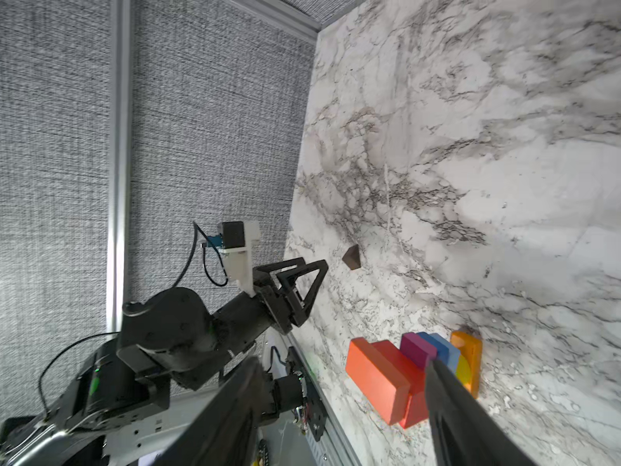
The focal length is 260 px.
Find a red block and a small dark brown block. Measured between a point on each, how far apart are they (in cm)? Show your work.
Red block: pixel (374, 374), depth ≈ 20.2 cm
Small dark brown block: pixel (351, 258), depth ≈ 45.7 cm
Offset in the image plane ≈ 5.5 cm
Depth offset = 45.7 - 20.2 = 25.5 cm
Straight-line distance = √(offset in the image plane² + depth offset²) = √(5.5² + 25.5²) = 26.1 cm
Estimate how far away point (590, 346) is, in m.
0.198
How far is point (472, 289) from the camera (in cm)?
27.9
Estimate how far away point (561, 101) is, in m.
0.222
